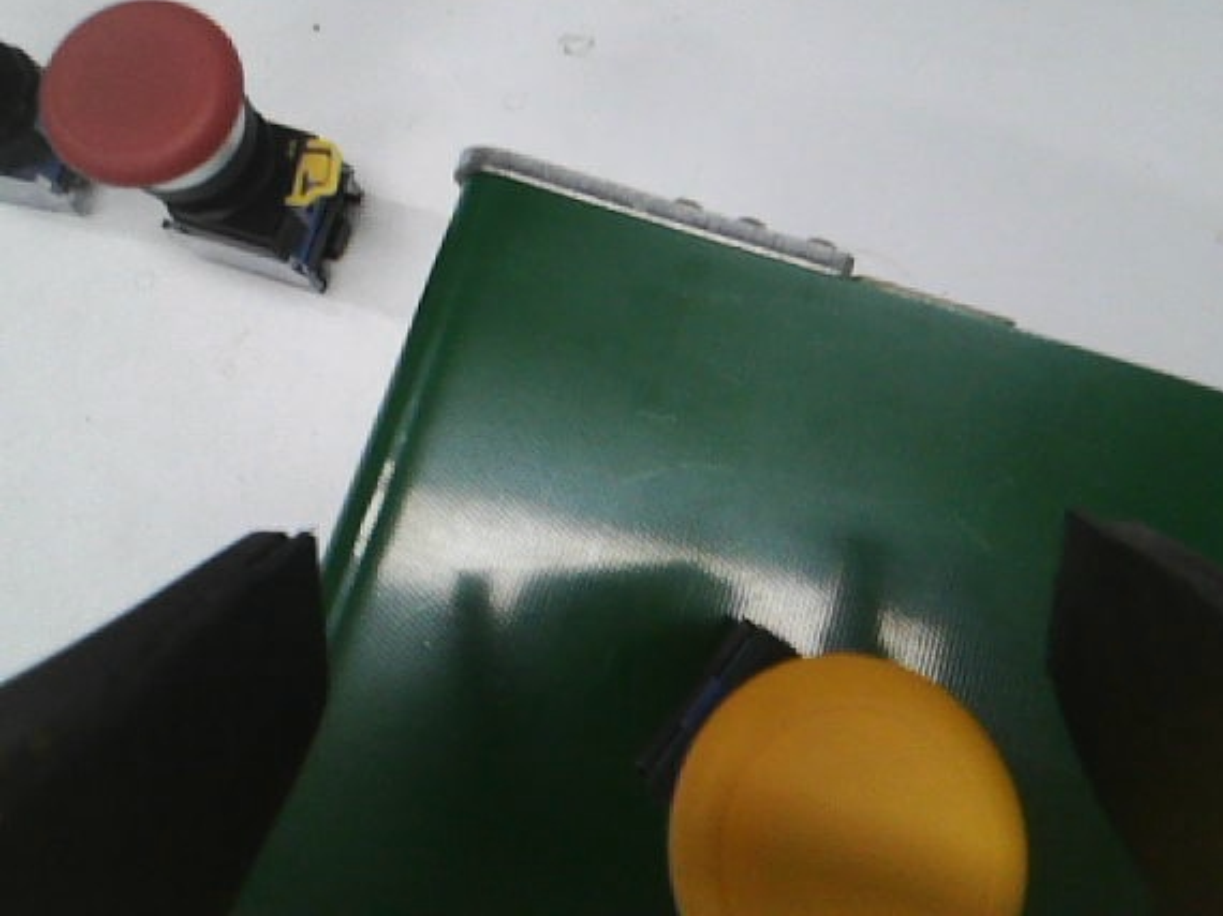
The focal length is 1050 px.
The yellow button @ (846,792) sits 4.3 inches from the camera.
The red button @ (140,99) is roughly 1.5 inches across.
